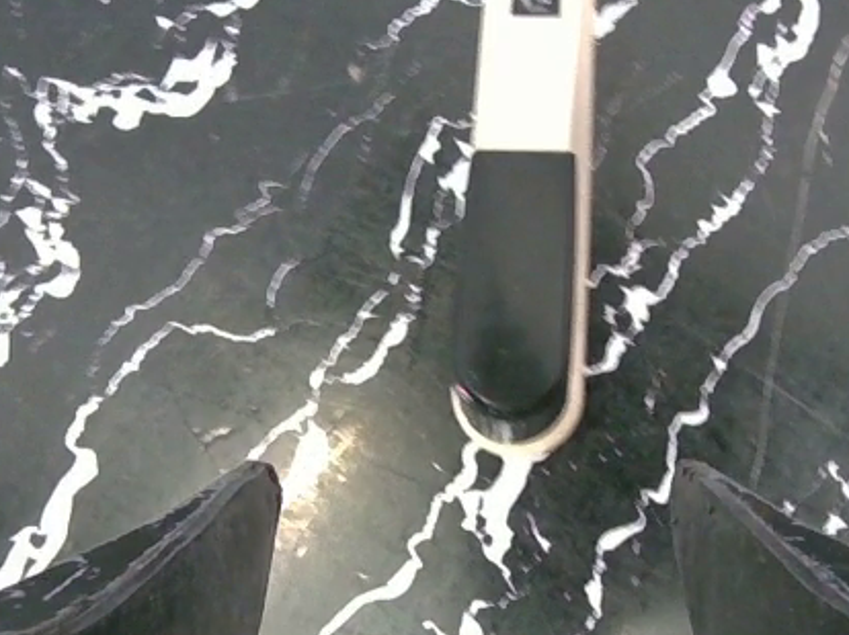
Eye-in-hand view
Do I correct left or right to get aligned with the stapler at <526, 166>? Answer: right
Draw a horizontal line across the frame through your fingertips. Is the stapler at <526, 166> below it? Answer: no
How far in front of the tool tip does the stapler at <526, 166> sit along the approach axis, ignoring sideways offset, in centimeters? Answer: approximately 8.2 centimetres
